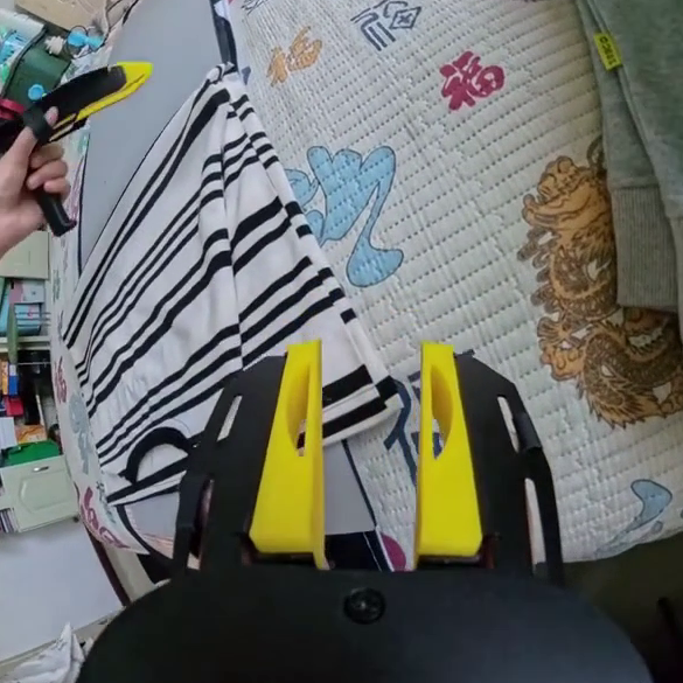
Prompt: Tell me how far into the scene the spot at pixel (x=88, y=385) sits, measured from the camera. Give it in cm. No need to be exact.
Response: I'd estimate 62 centimeters.

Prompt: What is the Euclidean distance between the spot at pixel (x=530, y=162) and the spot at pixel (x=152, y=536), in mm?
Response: About 811 millimeters, straight-line.

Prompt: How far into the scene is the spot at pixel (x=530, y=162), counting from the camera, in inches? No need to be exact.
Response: Roughly 9 inches from the viewpoint.

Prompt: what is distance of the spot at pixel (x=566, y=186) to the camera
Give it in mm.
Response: About 208 millimeters from the camera.

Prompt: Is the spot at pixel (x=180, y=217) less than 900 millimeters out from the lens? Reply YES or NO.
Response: YES.

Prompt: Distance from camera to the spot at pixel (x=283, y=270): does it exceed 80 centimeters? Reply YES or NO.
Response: NO.

